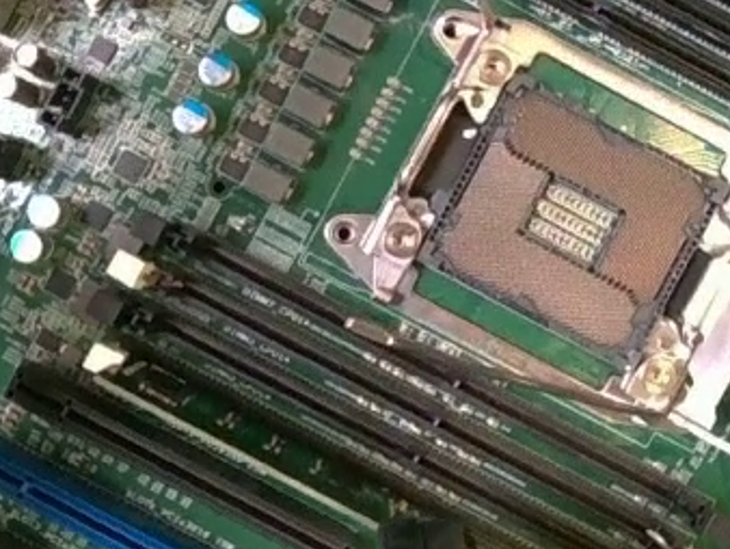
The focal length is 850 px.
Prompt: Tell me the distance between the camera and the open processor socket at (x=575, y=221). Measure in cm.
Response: 20.7

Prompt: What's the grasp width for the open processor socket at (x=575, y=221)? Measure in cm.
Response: 5.9

